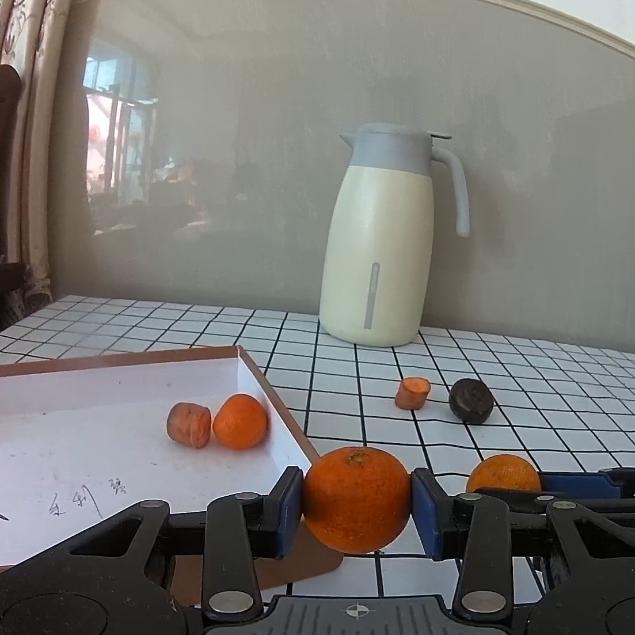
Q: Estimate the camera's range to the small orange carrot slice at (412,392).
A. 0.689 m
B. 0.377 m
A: B. 0.377 m
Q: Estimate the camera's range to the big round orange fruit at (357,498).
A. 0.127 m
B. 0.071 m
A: A. 0.127 m
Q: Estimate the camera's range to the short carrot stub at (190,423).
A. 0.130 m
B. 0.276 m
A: B. 0.276 m
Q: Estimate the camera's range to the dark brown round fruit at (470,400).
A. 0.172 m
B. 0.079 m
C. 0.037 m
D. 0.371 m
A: D. 0.371 m
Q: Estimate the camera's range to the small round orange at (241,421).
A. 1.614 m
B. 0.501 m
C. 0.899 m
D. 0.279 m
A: D. 0.279 m
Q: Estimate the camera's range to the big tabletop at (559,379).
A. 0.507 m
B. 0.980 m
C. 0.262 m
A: A. 0.507 m
